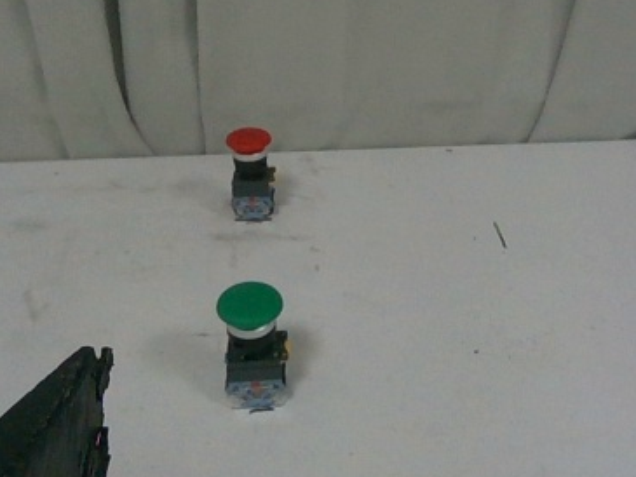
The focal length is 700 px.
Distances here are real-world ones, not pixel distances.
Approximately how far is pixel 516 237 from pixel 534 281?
0.058m

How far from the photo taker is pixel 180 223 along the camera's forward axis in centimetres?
61.1

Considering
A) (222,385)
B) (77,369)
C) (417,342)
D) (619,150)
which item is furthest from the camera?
(619,150)

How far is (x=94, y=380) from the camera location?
3.84 inches

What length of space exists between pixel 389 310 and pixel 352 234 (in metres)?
0.101

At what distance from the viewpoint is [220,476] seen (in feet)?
1.310

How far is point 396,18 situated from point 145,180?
0.285 m

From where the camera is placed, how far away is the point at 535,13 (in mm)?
630

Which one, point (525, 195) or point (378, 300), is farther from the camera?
point (525, 195)

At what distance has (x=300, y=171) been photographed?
683 mm

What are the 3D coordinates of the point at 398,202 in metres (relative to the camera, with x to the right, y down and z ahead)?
(0.073, -0.033, 0.634)

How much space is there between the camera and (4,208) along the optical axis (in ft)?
2.098

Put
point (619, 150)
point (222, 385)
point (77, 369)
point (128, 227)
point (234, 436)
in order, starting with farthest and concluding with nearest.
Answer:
point (619, 150)
point (128, 227)
point (222, 385)
point (234, 436)
point (77, 369)

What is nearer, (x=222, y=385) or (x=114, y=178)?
(x=222, y=385)

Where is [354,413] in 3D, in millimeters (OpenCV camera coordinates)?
(22, 107, 434)

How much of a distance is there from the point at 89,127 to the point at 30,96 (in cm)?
6.2

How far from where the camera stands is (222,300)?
41.1cm

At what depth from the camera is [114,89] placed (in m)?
0.649

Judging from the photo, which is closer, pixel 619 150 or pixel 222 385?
pixel 222 385

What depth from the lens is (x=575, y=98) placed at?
26.90 inches

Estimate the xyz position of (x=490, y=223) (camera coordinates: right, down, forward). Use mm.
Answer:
(149, -13, 603)

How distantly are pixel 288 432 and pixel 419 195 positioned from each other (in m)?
0.291

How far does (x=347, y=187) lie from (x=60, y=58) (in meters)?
0.291
